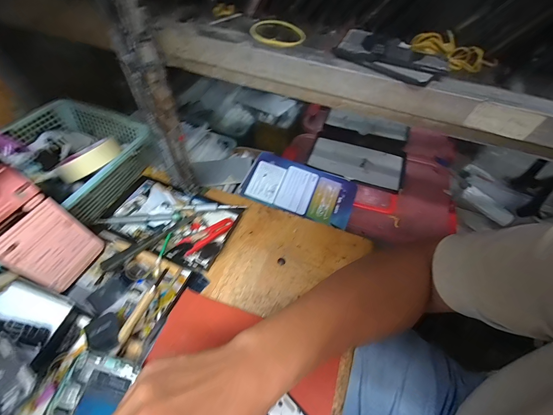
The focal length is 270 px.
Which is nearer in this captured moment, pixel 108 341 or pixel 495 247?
pixel 495 247

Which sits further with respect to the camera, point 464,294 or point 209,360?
point 464,294

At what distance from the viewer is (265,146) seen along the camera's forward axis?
694 millimetres

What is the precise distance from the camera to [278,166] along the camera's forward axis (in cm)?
46.9

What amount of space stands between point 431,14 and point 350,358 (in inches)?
14.23

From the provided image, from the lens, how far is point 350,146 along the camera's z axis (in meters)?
0.550

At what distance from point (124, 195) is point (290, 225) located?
276 millimetres

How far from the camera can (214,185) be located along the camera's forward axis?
55.9 centimetres

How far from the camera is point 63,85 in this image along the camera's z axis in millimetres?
668

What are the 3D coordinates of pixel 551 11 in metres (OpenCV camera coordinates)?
(0.224, -0.159, 0.219)

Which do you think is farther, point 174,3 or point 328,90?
point 174,3

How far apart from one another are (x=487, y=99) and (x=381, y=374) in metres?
0.363

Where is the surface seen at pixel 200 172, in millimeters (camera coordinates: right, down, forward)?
(-165, -76, 580)

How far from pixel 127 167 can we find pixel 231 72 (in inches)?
9.70

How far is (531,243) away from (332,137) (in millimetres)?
388

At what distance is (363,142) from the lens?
54.0 centimetres

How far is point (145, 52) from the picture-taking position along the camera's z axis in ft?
0.888

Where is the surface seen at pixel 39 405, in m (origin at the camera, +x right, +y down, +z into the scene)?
(-0.237, 0.198, 0.265)

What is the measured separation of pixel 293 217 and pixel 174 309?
20.8cm

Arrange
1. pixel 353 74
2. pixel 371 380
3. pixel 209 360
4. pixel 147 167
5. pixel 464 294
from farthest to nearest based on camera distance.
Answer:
pixel 147 167 → pixel 371 380 → pixel 464 294 → pixel 353 74 → pixel 209 360

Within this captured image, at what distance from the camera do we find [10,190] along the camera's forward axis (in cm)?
26.7

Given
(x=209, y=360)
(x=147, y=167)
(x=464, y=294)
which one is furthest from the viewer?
(x=147, y=167)

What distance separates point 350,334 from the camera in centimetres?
25.3
